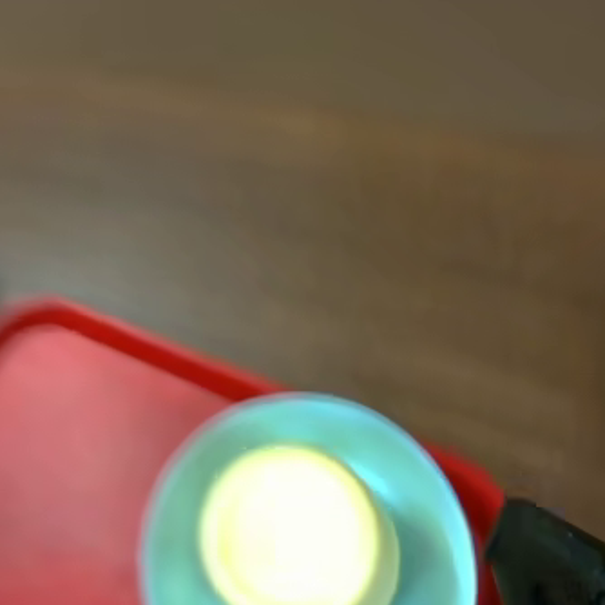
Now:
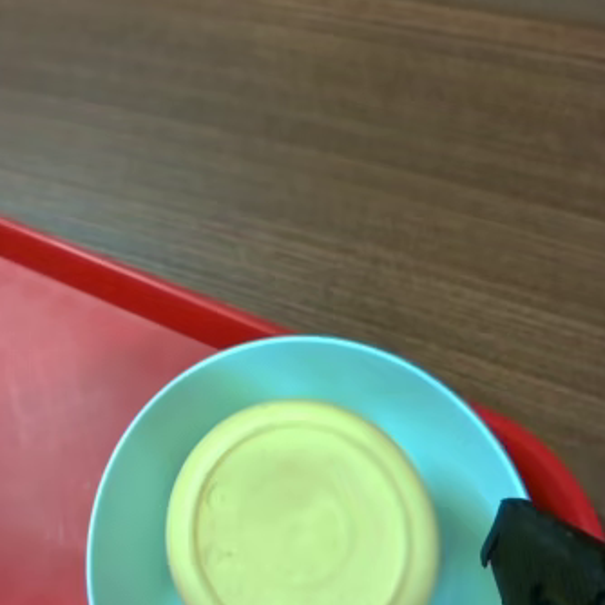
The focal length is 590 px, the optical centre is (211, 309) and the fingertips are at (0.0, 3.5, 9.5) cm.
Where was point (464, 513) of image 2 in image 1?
[421, 534]
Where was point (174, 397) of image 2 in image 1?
[203, 441]
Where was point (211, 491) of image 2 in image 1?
[229, 506]
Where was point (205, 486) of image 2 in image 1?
[225, 503]
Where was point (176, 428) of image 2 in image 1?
[205, 464]
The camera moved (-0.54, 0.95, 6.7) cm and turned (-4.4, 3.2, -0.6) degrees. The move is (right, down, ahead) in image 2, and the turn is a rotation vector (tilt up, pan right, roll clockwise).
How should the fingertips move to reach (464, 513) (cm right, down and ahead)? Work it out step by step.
Match in image 1: (421, 534)
Lens distortion: small
Without the rotation = (421, 534) rotated by (4.4, -3.2, 0.6) degrees = (378, 482)
Shift in x = 378 - 464 = -86 px
Pixels from centre = 378 - 211 = 167 px
Depth = (focal length * move right - pixels from centre * move ahead) / shift = (590 * (-0.54) - 167 * 6.7) / (-86) = (-318.6 - 1118.9) / (-86) = -1437.5 / (-86) = 16.7 cm
Right of the camera = (x - centre x) * depth / focal length = (464 - 211) * 16.7 / 590 = 7.2 cm
Down from the camera = (y - centre y) * depth / focal length = (513 - 309) * 16.7 / 590 = 5.8 cm
From the fingertips = (right, down, depth) - fingertips = (7.2, 5.8, 16.7) - (0.0, 3.5, 9.5) = (7.2, 2.3, 7.2) cm
Between the fingers? no
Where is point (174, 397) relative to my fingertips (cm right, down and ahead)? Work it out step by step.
Match in image 1: (203, 441)
Lens distortion: small
Without the rotation = (203, 441) rotated by (4.4, -3.2, 0.6) degrees = (169, 394)
Shift in x = 169 - 174 = -5 px, too small to triangulate
Estimated depth ~ 17.2 cm
Right of the camera = (x - centre x) * depth / focal length = (174 - 211) * 17.2 / 590 = -1.1 cm
Down from the camera = (y - centre y) * depth / focal length = (397 - 309) * 17.2 / 590 = 2.6 cm
From the fingertips = (right, down, depth) - fingertips = (-1.1, 2.6, 17.2) - (0.0, 3.5, 9.5) = (-1.1, -0.9, 7.7) cm
Between the fingers? no
